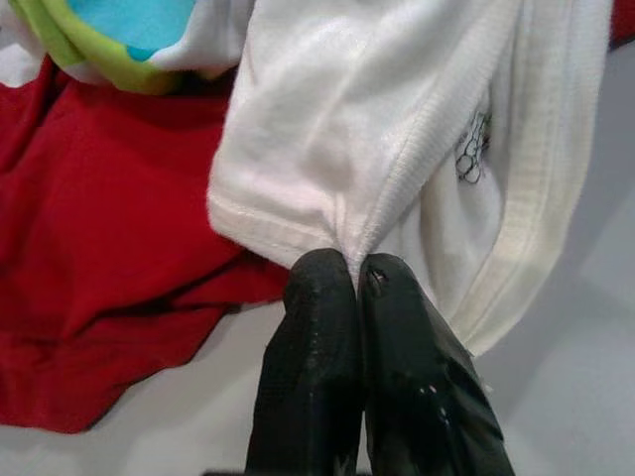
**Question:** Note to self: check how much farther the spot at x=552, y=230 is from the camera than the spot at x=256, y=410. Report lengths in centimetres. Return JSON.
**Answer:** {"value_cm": 6.1}

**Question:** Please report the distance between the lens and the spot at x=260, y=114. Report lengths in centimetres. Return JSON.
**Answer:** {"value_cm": 11.7}

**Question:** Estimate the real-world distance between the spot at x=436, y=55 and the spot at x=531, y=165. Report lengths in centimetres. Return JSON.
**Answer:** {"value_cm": 4.8}

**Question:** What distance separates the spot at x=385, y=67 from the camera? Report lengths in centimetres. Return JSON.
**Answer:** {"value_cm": 10.3}

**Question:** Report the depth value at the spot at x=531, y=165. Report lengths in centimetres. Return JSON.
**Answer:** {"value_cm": 12.3}

